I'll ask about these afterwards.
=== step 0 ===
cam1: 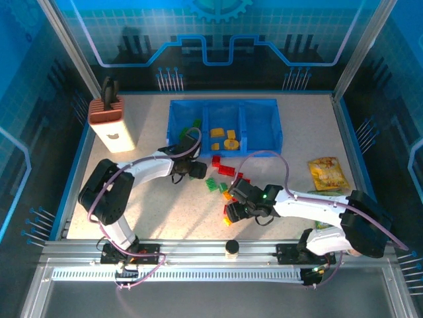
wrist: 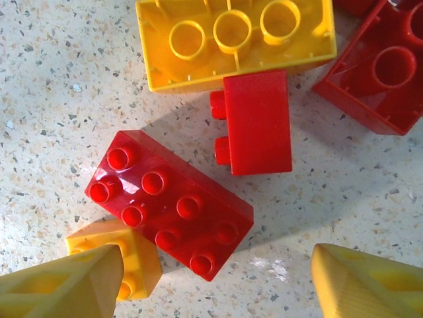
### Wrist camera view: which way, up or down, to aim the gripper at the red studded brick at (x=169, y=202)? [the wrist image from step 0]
Up.

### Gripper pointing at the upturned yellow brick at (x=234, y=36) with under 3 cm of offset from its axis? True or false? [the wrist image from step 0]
False.

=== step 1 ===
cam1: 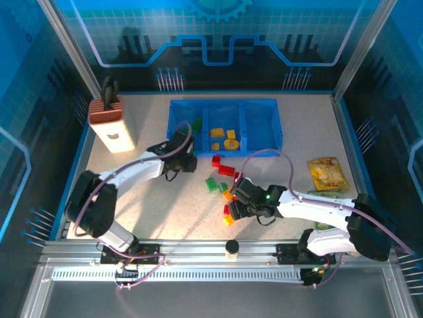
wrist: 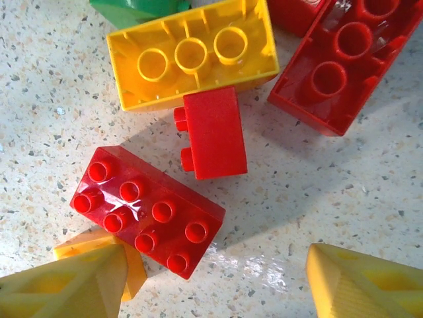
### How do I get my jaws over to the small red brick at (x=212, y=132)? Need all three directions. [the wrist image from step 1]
Left 0 cm, then up 4 cm, then forward 2 cm.

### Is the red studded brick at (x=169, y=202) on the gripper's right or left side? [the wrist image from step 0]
Left.

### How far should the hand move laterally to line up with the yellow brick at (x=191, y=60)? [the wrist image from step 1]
Left 1 cm.

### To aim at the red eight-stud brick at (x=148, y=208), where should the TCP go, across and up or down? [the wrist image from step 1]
Left 3 cm, then up 1 cm.

